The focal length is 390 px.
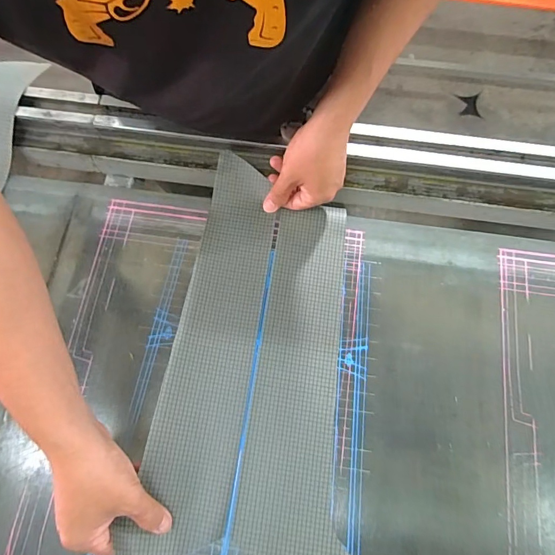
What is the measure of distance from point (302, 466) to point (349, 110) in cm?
37.0

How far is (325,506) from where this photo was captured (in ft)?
1.287

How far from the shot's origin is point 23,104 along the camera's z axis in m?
0.538

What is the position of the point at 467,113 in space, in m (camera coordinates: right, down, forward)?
(0.771, -0.661, 1.639)

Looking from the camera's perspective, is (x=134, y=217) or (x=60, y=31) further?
(x=134, y=217)

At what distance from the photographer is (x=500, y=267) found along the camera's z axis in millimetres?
490

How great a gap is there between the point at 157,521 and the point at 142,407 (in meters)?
0.115

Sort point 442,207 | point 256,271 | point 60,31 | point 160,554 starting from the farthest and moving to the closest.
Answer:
point 442,207, point 256,271, point 160,554, point 60,31

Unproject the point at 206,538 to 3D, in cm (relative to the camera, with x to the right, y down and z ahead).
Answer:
(-7.1, 26.2, 37.9)

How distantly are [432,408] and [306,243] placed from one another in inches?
9.46

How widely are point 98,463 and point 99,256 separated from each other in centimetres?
25.7

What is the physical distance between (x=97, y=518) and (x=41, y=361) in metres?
0.141

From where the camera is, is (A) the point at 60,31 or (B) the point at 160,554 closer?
(A) the point at 60,31

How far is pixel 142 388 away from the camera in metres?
0.432

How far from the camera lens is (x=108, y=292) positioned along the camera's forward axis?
473 millimetres

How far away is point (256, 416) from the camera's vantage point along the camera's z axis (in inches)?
16.59

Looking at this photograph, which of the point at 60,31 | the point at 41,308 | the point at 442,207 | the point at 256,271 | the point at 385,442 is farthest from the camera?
the point at 442,207

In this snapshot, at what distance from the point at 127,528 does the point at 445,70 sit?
1950 mm

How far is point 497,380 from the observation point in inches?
17.36

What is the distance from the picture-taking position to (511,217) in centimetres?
52.6

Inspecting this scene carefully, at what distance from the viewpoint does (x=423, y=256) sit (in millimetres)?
496

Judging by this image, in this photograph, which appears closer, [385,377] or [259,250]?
[385,377]

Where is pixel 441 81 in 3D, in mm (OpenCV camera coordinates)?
(683, -813, 1691)
